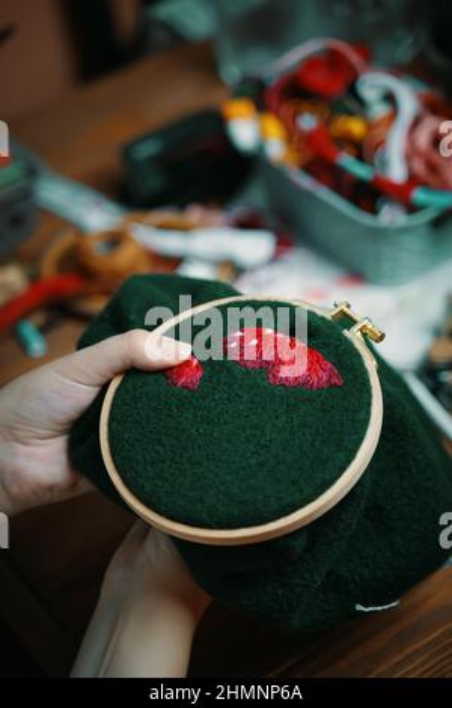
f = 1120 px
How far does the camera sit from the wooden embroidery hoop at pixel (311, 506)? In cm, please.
65.0
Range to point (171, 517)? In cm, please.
65.8
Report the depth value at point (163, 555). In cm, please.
75.6
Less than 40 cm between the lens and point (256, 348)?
No.
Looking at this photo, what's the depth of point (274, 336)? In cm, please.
71.3
